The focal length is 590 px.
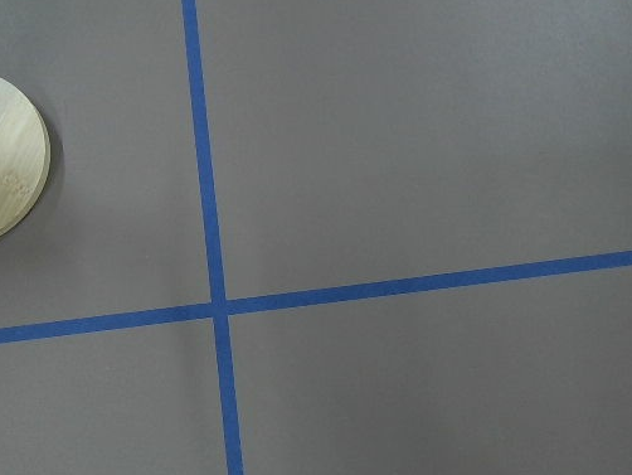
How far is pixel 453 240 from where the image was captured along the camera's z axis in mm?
406

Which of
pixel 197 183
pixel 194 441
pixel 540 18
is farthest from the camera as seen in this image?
pixel 540 18

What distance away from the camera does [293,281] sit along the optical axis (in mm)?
395

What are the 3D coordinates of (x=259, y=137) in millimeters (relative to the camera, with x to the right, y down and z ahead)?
(-39, -70, 412)

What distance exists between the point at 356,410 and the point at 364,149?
17.8 cm

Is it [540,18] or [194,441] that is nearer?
[194,441]

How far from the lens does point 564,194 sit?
0.415m

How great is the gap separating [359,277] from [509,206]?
0.116 m

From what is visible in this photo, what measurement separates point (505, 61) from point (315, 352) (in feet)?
0.819

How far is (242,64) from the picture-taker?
1.384ft

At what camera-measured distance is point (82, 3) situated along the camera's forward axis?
425mm

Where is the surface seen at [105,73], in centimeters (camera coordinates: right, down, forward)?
(-15.0, -11.7, 41.6)

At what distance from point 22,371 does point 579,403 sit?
0.367 metres

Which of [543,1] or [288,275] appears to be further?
[543,1]

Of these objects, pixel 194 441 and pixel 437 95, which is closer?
pixel 194 441

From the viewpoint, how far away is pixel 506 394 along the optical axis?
389 mm

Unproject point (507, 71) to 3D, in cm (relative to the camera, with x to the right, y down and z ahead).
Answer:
(13.8, -12.0, 43.0)

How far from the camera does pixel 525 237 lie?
1.340ft

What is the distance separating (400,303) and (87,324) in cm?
21.0

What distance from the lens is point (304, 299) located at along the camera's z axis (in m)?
0.394

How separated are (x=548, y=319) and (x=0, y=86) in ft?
1.324

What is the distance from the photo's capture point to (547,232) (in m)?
0.410

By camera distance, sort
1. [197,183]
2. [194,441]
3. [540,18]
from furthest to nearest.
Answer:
1. [540,18]
2. [197,183]
3. [194,441]
